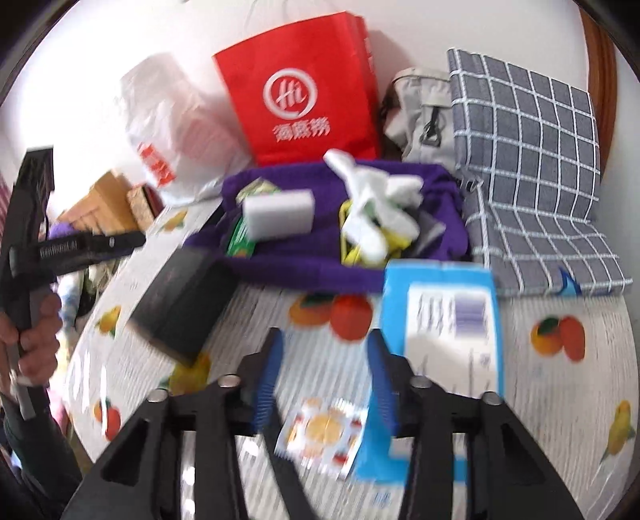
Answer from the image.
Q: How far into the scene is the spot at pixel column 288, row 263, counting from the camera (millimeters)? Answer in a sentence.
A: Along the camera's viewing axis, the spot at pixel column 288, row 263 is 243 mm out.
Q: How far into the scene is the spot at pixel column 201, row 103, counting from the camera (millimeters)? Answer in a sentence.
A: Along the camera's viewing axis, the spot at pixel column 201, row 103 is 364 mm out.
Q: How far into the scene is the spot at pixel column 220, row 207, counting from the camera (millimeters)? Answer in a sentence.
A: Along the camera's viewing axis, the spot at pixel column 220, row 207 is 360 mm out.
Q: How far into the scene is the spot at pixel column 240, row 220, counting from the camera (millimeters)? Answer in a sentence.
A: Along the camera's viewing axis, the spot at pixel column 240, row 220 is 332 mm out.
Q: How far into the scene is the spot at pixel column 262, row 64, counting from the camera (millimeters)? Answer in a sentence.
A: Along the camera's viewing axis, the spot at pixel column 262, row 64 is 265 mm out.
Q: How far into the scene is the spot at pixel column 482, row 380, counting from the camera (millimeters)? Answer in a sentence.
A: Along the camera's viewing axis, the spot at pixel column 482, row 380 is 118 mm out.
